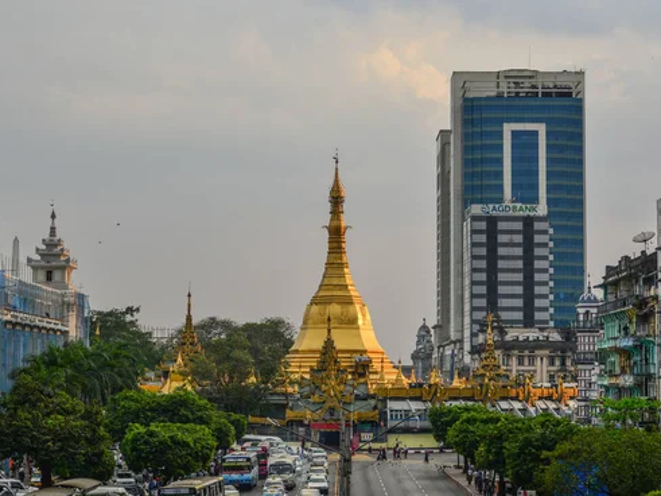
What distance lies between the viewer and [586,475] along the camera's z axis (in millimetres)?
71762

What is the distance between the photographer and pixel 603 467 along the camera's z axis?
70703 mm

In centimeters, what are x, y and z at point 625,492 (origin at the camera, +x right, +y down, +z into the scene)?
(1213, 1005, 6990)

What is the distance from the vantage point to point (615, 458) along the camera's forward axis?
229 ft

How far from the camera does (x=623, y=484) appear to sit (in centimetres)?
6971

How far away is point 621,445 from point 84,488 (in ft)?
76.6

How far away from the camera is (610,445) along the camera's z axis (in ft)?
233

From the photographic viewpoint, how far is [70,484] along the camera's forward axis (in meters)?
75.3

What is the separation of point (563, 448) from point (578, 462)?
236cm

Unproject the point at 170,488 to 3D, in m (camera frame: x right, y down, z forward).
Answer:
(-7.25, 10.88, 76.77)

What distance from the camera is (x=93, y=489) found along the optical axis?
7481 centimetres

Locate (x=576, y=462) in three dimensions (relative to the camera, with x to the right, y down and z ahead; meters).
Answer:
(10.44, 9.10, 72.01)

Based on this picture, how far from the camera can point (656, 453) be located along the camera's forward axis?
69341mm

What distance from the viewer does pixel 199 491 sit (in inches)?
3042

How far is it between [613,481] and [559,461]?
5.06m
